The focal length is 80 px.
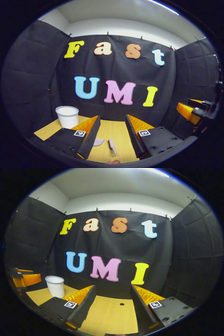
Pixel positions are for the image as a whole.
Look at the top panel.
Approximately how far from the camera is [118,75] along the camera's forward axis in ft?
1.85

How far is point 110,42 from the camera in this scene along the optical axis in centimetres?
56.2

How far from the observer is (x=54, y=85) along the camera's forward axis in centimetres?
57.5

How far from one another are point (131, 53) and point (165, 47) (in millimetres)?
424

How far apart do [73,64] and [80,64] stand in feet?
0.25

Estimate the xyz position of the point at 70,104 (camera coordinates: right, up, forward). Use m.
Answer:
(-0.387, -0.221, 0.599)

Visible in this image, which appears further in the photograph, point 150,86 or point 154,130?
point 150,86

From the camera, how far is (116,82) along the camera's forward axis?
1.869ft

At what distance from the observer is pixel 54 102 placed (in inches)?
22.39

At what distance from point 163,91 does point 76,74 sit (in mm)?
807

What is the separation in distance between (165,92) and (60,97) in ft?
3.31

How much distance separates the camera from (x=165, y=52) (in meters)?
0.54

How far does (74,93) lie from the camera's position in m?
0.59

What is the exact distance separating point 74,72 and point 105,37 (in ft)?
1.50

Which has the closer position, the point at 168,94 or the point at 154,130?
the point at 154,130

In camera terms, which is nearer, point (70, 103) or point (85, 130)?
point (85, 130)

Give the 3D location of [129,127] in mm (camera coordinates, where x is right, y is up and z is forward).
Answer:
(26, -75, 93)

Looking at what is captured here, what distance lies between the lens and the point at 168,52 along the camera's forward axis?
1.769ft

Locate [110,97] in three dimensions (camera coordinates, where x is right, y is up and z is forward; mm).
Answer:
(-10, -117, 575)

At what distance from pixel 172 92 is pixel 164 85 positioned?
0.456ft

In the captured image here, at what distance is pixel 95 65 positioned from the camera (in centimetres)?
58.0
